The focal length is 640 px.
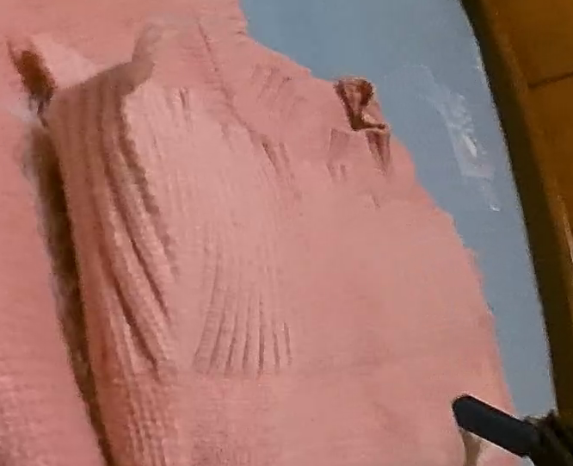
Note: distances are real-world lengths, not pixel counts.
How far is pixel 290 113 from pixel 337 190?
0.130ft

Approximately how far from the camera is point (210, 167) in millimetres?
176

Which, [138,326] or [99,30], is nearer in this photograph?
[138,326]

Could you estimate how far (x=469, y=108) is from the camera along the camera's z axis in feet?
2.625

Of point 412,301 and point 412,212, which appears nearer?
point 412,301

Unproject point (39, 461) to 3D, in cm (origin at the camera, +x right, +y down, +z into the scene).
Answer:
(-3.4, 3.2, 8.1)

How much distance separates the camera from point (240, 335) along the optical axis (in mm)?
167

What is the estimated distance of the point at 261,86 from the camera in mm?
237

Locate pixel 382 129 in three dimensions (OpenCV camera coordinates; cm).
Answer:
(5.5, -5.8, 35.5)

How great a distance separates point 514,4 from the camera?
3.479 feet

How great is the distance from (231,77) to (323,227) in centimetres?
6.5

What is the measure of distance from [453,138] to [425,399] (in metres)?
0.402

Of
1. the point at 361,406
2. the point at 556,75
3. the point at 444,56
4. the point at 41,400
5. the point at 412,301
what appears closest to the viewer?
the point at 41,400

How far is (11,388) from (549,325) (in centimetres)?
98.2

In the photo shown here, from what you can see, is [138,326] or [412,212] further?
[412,212]

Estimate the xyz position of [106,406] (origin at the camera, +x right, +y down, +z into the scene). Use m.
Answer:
(-0.029, 0.028, 0.098)

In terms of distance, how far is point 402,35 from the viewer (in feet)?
1.883

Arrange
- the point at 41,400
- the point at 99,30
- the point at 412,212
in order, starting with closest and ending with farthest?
the point at 41,400, the point at 99,30, the point at 412,212

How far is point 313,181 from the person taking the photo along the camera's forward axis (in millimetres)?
251

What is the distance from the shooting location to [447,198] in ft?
1.788

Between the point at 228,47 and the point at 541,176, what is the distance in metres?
0.872

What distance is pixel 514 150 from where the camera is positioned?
101.3 cm

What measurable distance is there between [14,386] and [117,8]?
0.130 meters
